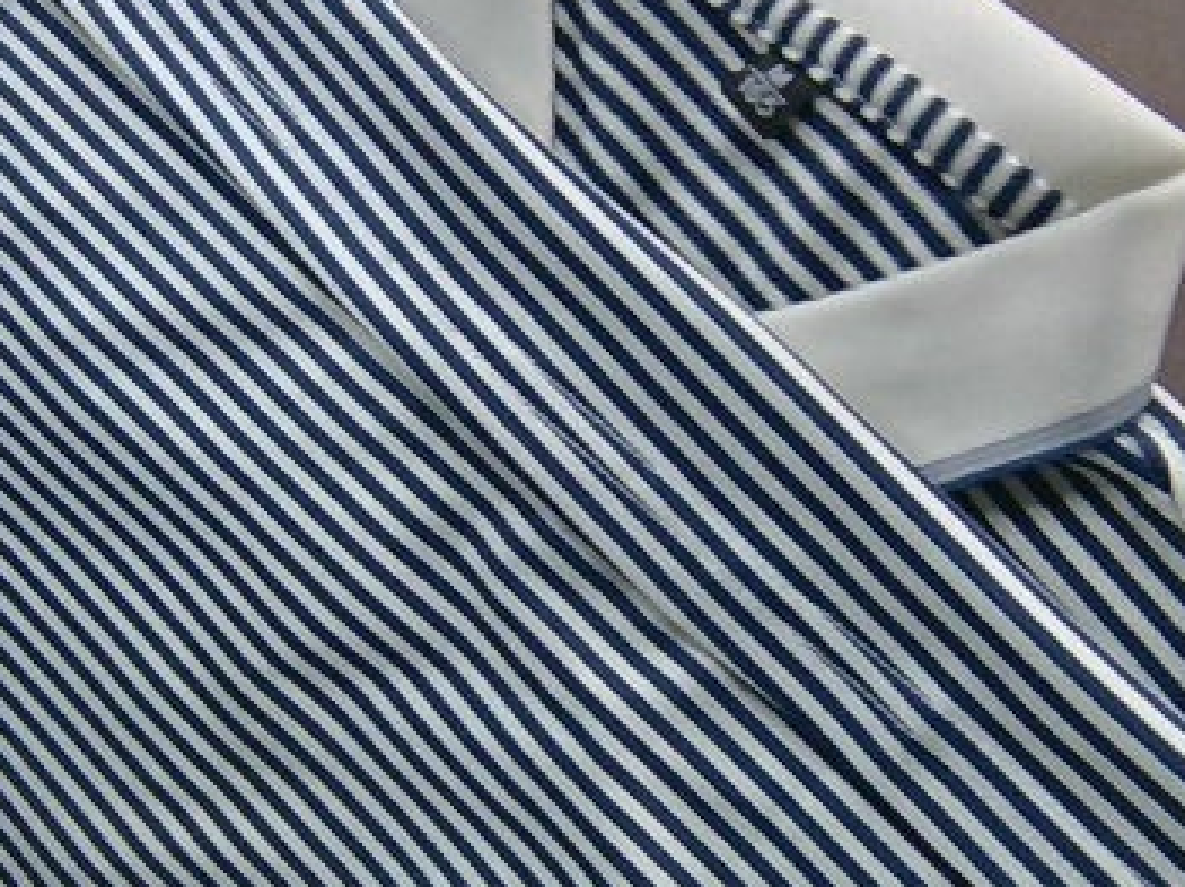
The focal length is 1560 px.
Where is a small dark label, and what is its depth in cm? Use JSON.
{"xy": [770, 89], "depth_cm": 29.6}
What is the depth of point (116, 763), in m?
0.343
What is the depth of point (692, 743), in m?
0.297
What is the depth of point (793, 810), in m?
0.292
